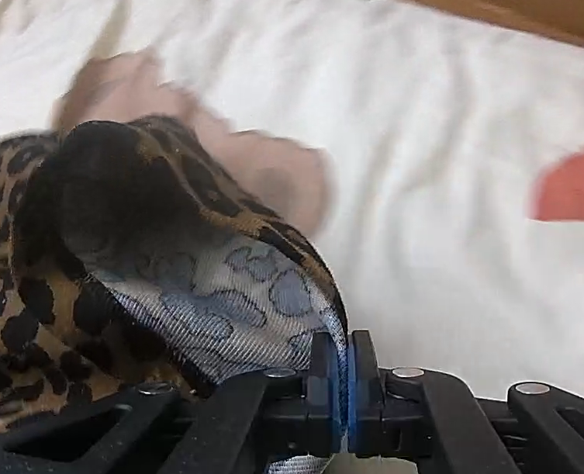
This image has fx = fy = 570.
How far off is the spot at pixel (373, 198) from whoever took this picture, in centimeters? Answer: Around 26.3 cm.
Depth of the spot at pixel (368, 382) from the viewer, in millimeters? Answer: It's about 101 mm away.
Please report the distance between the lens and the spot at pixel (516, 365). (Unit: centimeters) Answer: 20.6 cm from the camera.
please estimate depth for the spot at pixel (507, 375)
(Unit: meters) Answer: 0.205 m.
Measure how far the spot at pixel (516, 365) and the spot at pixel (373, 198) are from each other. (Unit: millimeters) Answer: 101 mm or so.
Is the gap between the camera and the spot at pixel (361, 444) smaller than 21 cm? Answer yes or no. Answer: yes
